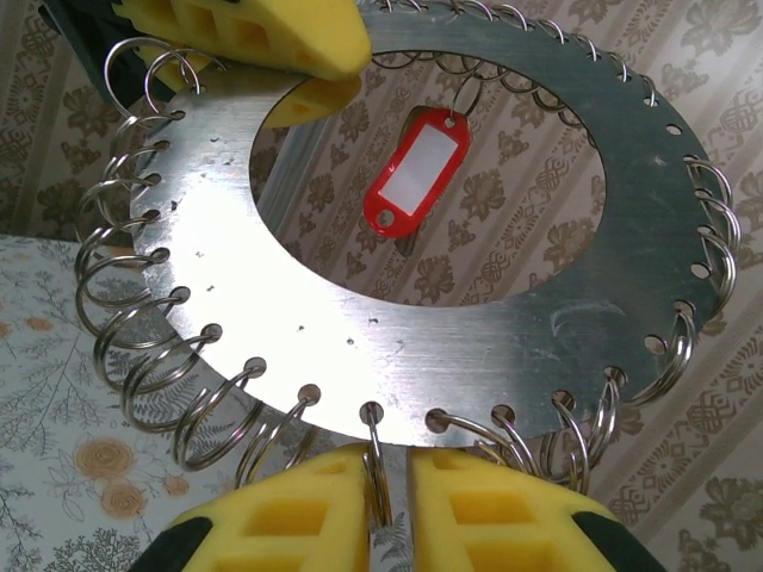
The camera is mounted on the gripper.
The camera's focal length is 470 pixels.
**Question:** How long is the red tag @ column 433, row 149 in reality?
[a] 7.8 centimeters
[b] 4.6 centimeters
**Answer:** [b] 4.6 centimeters

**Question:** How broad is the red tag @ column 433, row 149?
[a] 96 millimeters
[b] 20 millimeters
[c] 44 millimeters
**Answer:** [b] 20 millimeters

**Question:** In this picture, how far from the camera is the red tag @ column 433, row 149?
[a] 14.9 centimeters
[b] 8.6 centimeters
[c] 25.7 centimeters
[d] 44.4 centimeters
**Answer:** [a] 14.9 centimeters

